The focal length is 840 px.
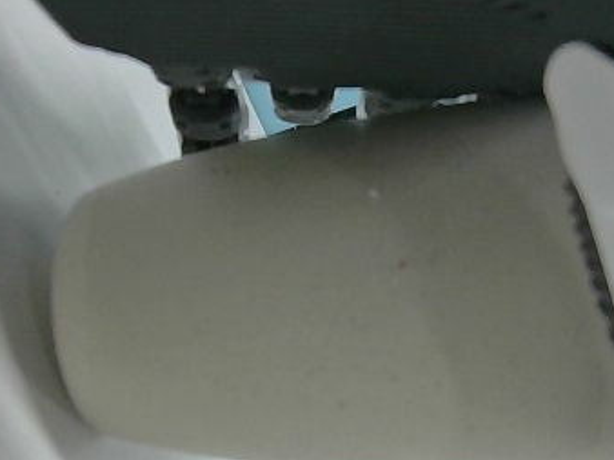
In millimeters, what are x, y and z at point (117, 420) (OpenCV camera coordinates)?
(-37, 37, 161)

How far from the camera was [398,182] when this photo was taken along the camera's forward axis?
5.09 inches

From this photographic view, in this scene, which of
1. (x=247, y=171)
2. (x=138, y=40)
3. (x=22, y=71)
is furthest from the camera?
(x=22, y=71)

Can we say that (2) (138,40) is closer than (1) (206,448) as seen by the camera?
Yes

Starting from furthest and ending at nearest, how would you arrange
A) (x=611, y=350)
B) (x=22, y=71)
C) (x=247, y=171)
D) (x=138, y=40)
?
(x=22, y=71), (x=247, y=171), (x=611, y=350), (x=138, y=40)

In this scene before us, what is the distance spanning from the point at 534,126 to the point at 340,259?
35 mm

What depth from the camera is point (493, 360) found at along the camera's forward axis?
4.75 inches

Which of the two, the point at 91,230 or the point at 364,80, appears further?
the point at 91,230

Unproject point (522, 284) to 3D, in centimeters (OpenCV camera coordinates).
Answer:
(3.1, 0.8, 11.9)

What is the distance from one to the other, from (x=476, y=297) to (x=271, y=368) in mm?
36

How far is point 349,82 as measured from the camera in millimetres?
97

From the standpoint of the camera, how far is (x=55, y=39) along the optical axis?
248 millimetres

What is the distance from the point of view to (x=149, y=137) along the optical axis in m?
0.30

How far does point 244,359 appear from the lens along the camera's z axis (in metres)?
0.14

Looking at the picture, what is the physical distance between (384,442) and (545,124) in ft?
0.18

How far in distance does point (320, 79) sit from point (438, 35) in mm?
15

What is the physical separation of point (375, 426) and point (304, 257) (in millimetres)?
29

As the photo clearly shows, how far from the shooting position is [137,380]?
15.2cm

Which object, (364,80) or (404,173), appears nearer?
(364,80)

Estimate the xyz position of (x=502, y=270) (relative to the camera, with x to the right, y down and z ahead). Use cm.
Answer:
(2.8, 0.6, 12.0)

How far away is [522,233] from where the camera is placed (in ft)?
0.39

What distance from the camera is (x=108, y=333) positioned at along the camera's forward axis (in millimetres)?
154
